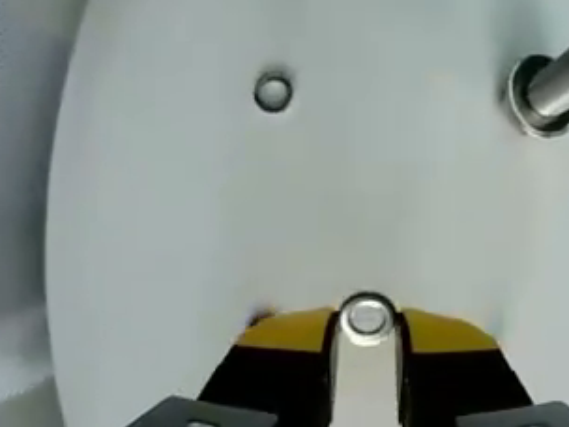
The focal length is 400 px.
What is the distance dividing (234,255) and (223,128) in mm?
57

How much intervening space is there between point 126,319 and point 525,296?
190 mm

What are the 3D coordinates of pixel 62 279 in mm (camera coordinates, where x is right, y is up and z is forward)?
(-125, -42, 198)

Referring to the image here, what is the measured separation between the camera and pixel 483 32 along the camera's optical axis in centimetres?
15.4

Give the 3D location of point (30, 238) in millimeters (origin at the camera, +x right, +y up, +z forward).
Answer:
(-165, -24, 221)

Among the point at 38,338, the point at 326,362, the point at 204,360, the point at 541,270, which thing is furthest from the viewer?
the point at 38,338

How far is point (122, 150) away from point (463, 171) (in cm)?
16.3

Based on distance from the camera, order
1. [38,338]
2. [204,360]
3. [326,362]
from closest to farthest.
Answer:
[326,362], [204,360], [38,338]

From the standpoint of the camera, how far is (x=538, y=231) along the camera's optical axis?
0.151 meters

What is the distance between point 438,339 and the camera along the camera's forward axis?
0.292ft

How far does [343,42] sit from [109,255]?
156 millimetres

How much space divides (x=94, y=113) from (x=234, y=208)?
0.096m

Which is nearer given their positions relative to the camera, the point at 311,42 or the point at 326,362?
the point at 326,362

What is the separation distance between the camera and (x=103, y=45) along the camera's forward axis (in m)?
0.193

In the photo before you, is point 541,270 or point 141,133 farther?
point 141,133

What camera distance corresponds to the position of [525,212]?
0.152 meters

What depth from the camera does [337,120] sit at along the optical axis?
0.168 metres

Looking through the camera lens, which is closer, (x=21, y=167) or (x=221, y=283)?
(x=221, y=283)

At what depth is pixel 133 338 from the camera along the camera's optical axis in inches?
7.42

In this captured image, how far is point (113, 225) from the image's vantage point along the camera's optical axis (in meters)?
0.190

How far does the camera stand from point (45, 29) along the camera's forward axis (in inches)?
7.67

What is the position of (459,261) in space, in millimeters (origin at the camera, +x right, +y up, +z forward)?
(73, -23, 158)
